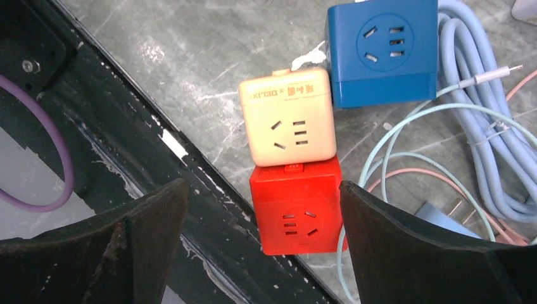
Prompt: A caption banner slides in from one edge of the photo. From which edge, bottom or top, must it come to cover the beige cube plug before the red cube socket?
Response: Top

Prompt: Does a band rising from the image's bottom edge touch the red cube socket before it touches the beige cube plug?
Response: Yes

